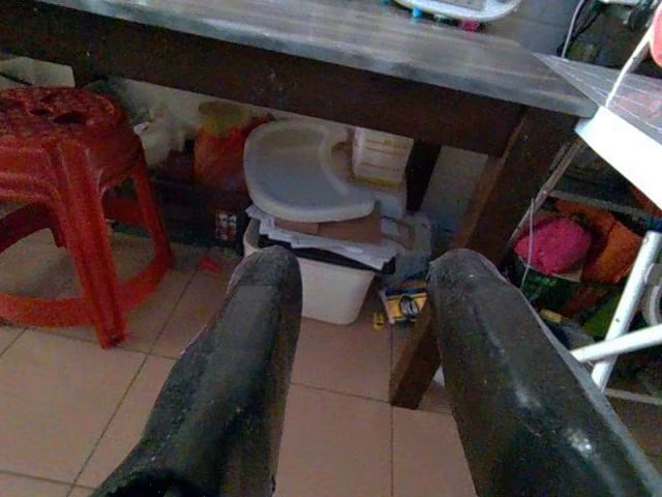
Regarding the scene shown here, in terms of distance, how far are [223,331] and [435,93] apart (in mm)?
498

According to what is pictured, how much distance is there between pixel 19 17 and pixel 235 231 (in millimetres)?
723

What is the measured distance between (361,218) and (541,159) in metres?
0.492

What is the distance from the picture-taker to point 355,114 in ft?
1.740

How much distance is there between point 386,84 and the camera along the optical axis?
0.502 meters

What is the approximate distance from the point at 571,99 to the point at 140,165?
0.768 meters

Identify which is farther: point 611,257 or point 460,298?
point 611,257

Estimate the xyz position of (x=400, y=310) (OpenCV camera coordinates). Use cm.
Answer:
(16.5, 16.6, 101.7)

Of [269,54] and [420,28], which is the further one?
[420,28]

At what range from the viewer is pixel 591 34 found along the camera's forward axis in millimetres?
927

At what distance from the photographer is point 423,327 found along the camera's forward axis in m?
0.781

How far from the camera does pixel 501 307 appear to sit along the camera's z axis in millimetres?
73

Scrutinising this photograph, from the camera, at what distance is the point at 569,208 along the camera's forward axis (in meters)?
1.020

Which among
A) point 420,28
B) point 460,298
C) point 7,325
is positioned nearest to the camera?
point 460,298

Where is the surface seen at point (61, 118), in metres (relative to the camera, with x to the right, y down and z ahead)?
(-0.474, -0.214, 0.735)

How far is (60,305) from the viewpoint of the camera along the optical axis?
82.1 centimetres

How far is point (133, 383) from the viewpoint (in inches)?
33.89

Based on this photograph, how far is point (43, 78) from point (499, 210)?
1172mm

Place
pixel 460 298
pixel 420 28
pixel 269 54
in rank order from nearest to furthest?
pixel 460 298 < pixel 269 54 < pixel 420 28

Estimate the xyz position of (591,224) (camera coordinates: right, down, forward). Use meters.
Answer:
(0.610, -0.040, 0.991)

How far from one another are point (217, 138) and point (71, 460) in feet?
2.431

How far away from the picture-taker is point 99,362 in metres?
0.882
